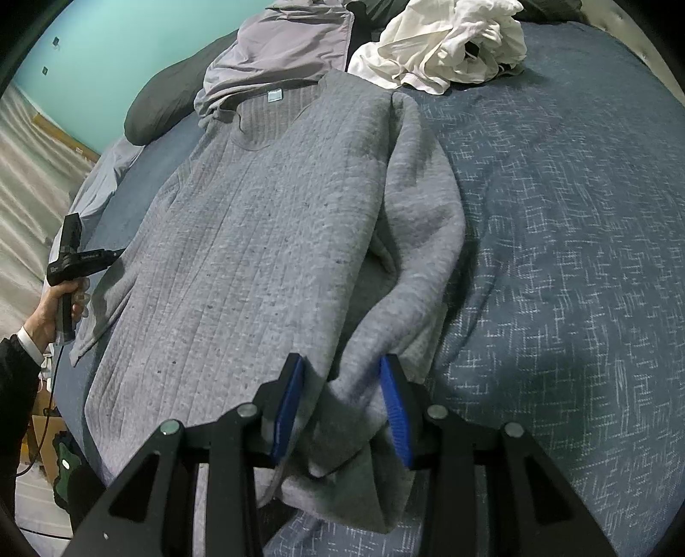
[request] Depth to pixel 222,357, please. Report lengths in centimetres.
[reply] It's roughly 17.3 centimetres from the lens.
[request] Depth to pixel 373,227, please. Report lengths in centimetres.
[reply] It's roughly 14.2 centimetres from the lens.
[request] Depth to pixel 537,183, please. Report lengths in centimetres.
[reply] It's roughly 15.8 centimetres from the lens.
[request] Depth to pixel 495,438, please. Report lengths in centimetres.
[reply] It's roughly 6.6 centimetres from the lens.
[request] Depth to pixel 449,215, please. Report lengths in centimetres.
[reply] It's roughly 13.8 centimetres from the lens.
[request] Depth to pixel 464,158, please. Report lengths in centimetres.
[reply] It's roughly 19.2 centimetres from the lens.
